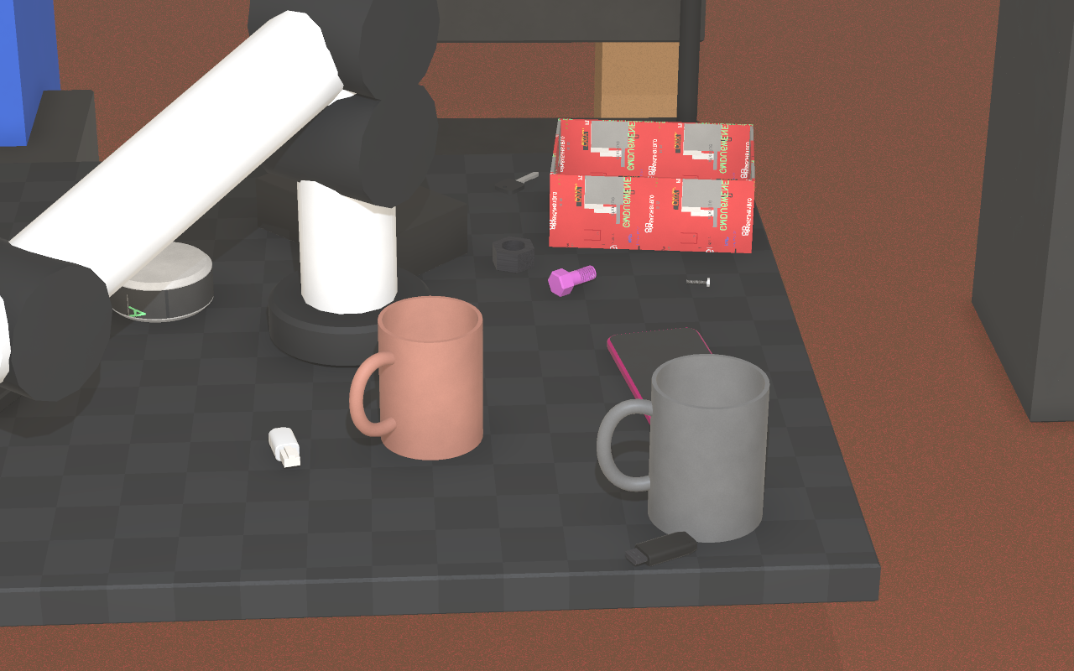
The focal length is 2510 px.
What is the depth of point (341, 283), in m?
1.918
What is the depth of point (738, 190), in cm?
208.8
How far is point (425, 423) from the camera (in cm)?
178.7
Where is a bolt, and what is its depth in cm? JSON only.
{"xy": [569, 280], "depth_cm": 203.3}
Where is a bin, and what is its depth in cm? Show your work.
Position in the image: (649, 199)
Edge pixels: (549, 182), (753, 188)
Size in the image = √((753 − 549)² + (188 − 182)²) = 204 px
Actual size ≈ 17.0 cm
Depth = focal length × actual size / size in the image = 2510 × 17.0 / 204 = 209.2 cm
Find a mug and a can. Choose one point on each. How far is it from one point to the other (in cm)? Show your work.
Mug: pixel (700, 446), depth ≈ 167.0 cm
Can: pixel (168, 286), depth ≈ 197.6 cm
Difference across the image ≈ 41.4 cm
Depth difference = 197.6 − 167.0 = 30.6 cm
Straight-line distance = √(difference across the image² + depth difference²) = √(41.4² + 30.6²) = 51.5 cm
